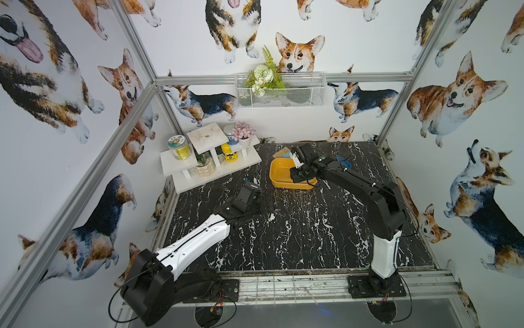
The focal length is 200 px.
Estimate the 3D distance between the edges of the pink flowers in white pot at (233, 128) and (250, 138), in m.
0.094
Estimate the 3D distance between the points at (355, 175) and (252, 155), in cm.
68.7
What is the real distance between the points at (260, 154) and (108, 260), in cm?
77.5
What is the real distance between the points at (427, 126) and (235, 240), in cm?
98.0
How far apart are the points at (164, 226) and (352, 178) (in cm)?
85.1
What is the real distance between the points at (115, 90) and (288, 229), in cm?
85.5
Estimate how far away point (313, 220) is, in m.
0.929
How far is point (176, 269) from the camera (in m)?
0.428
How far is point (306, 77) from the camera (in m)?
0.932
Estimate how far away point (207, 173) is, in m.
1.058
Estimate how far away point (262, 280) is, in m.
0.784
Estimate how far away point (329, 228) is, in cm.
90.6
